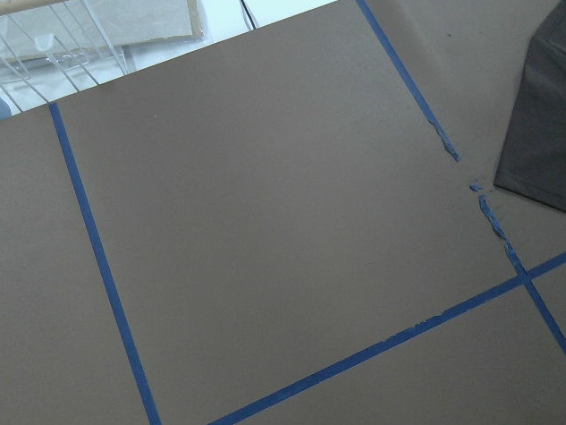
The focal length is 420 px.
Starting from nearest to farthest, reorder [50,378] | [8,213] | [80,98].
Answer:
1. [50,378]
2. [8,213]
3. [80,98]

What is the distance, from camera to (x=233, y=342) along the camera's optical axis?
0.419 m

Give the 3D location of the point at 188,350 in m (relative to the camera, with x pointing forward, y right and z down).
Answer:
(0.416, -0.095, 0.138)

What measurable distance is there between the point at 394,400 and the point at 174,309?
0.237 metres

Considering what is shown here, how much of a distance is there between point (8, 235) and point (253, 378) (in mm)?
302

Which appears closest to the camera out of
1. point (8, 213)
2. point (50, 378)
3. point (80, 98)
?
point (50, 378)

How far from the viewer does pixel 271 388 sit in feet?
1.338

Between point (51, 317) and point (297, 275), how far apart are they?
25.5cm

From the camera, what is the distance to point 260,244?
0.447 metres

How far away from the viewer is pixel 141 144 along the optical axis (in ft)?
1.565

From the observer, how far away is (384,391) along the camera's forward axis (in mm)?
409

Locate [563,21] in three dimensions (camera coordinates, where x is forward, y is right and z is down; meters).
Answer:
(0.536, 0.365, -0.249)

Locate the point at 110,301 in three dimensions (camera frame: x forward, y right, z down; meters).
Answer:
(0.428, -0.178, 0.091)

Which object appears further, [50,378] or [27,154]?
[27,154]

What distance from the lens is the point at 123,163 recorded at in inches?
18.51

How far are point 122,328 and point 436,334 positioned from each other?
0.320 metres

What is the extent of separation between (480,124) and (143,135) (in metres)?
0.395

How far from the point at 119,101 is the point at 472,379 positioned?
491mm

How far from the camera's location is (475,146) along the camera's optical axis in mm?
484

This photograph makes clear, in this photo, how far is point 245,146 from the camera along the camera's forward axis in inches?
18.85

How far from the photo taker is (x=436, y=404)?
1.332 feet

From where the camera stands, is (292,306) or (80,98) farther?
(80,98)

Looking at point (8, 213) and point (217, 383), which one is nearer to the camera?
point (217, 383)
